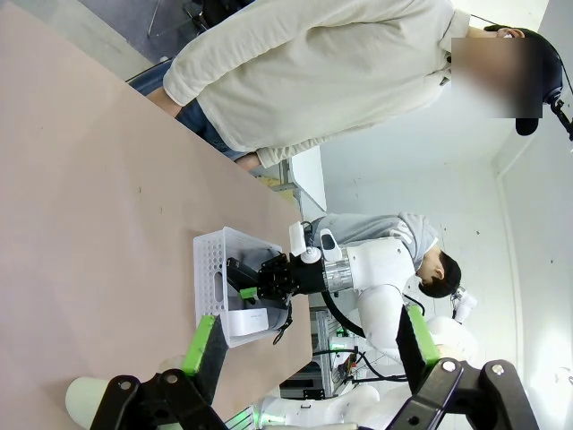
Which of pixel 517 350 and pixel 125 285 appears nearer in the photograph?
pixel 125 285

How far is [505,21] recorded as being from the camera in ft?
5.272

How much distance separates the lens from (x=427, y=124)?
2697mm

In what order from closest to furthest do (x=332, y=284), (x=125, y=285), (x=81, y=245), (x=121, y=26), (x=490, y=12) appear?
(x=81, y=245) → (x=125, y=285) → (x=332, y=284) → (x=121, y=26) → (x=490, y=12)

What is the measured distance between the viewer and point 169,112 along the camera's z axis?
62.1cm

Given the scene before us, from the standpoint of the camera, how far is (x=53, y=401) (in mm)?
258

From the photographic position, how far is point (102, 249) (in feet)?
1.273

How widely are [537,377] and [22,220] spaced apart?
3.698 meters

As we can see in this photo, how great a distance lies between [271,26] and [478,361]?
3.596 meters

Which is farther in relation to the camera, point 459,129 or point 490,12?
point 459,129

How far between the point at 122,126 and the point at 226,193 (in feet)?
1.073

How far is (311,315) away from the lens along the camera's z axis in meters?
2.127

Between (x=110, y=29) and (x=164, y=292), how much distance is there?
1.527 m

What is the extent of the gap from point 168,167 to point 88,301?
28.7 centimetres

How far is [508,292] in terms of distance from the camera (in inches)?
111.06

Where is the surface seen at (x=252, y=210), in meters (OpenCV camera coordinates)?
(-0.093, -0.026, 0.860)

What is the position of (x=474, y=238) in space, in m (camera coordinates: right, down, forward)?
(2.009, 0.201, 3.085)

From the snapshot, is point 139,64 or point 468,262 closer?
point 139,64

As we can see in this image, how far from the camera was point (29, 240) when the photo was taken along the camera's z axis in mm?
281

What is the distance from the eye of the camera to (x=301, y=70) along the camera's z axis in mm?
623

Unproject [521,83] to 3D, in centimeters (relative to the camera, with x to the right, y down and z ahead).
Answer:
(46.1, -26.8, 47.8)

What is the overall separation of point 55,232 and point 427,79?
0.753 meters

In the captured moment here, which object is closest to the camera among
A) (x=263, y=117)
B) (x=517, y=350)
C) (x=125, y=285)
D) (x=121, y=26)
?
(x=125, y=285)
